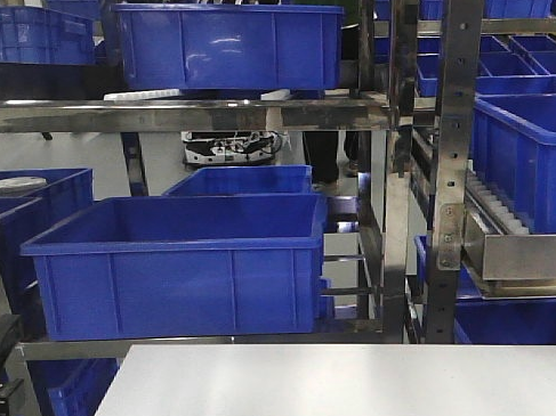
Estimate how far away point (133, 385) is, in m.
0.784
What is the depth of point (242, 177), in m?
1.633
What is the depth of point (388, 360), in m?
0.831
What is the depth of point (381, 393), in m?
0.771
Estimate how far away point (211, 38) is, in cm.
118.0
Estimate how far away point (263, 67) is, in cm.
119.2
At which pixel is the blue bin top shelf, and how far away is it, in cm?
(163, 46), 119.4 cm
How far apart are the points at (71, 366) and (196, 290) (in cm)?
81.4
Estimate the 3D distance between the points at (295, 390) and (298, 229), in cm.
52.2
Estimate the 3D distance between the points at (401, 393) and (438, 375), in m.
0.067
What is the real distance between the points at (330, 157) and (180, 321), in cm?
214.6
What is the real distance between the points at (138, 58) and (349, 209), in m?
0.742
